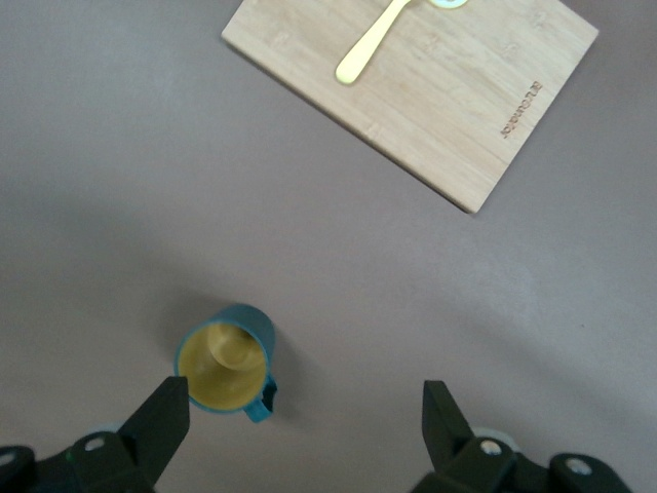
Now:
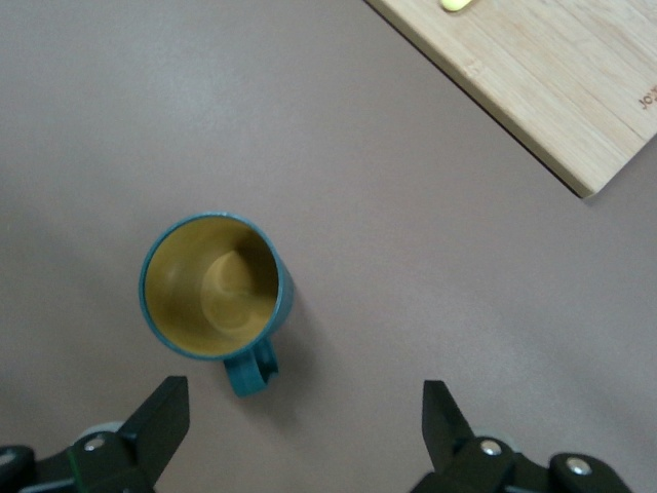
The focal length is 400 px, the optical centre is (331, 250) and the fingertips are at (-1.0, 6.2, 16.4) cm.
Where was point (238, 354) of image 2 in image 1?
[253, 402]
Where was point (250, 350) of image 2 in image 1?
[257, 397]
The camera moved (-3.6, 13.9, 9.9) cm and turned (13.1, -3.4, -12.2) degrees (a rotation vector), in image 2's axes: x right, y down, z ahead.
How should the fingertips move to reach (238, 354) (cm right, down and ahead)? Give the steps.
In image 1: (253, 402)
Lens distortion: small
Corrected for the turn = (253, 402) rotated by (-13.1, 3.4, 12.2) degrees = (226, 494)
Parallax in y = 494 - 354 = 140 px
Pixels from centre = 494 - 250 = 244 px
Depth = (focal length × move down - pixels from centre × move ahead) / parallax = (400 × 13.9 - 244 × 9.9) / 140 = (5560 - 2415.6) / 140 = 3144.4 / 140 = 22.5 cm
Right of the camera = (x - centre x) × depth / focal length = (238 - 331) × 22.5 / 400 = -5.2 cm
Down from the camera = (y - centre y) × depth / focal length = (354 - 250) × 22.5 / 400 = 5.8 cm
Offset = (right, down, depth) - fingertips = (-5.2, 5.8, 22.5) - (-1.0, 6.2, 16.4) = (-4.2, -0.4, 6.1) cm
If I closed now, would that point be between the fingertips? no
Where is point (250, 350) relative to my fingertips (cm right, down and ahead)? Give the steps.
In image 1: (257, 397)
Lens distortion: small
Corrected for the turn = (257, 397) rotated by (-13.1, 3.4, 12.2) degrees = (231, 490)
Parallax in y = 490 - 350 = 140 px
Pixels from centre = 490 - 250 = 240 px
Depth = (focal length × move down - pixels from centre × move ahead) / parallax = (400 × 13.9 - 240 × 9.9) / 140 = (5560 - 2376) / 140 = 3184 / 140 = 22.7 cm
Right of the camera = (x - centre x) × depth / focal length = (250 - 331) × 22.7 / 400 = -4.6 cm
Down from the camera = (y - centre y) × depth / focal length = (350 - 250) × 22.7 / 400 = 5.7 cm
Offset = (right, down, depth) - fingertips = (-4.6, 5.7, 22.7) - (-1.0, 6.2, 16.4) = (-3.6, -0.5, 6.3) cm
If I closed now, would that point be between the fingertips? no
